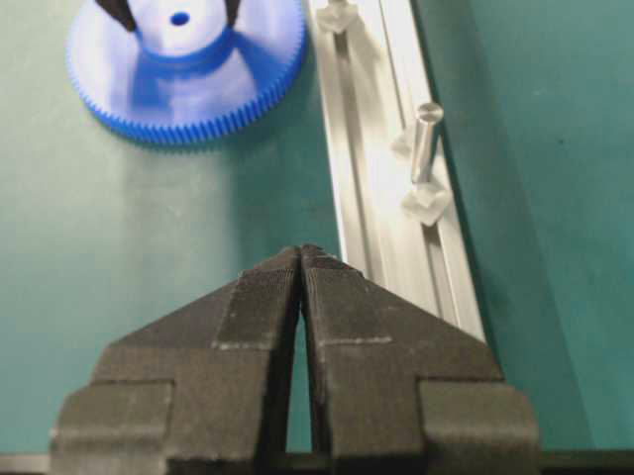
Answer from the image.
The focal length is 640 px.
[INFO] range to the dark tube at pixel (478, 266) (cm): Not in the image.
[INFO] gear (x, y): (189, 99)
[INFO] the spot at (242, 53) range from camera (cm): 37.5
